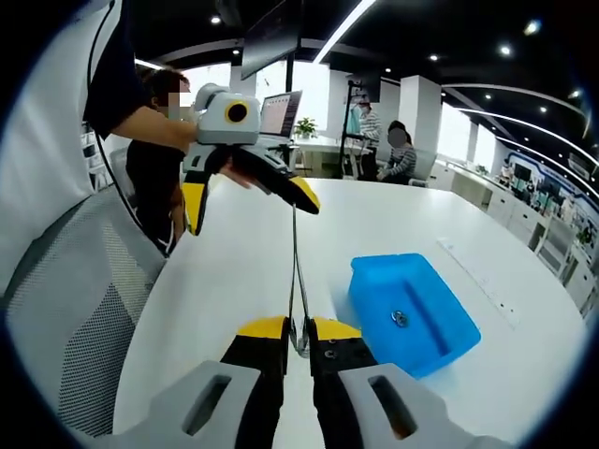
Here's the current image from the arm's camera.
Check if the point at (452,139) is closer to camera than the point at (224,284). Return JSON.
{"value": false}
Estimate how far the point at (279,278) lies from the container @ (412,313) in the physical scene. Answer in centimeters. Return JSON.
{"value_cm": 20.0}
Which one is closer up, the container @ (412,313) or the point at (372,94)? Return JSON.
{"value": "container @ (412,313)"}
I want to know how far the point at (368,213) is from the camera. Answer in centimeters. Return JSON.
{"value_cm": 50.0}
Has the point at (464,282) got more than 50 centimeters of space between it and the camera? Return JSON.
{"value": false}
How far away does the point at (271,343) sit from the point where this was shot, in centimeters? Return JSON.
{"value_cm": 7.6}
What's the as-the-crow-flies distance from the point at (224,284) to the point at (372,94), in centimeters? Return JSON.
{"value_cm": 190.6}
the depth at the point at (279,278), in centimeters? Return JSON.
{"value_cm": 28.2}
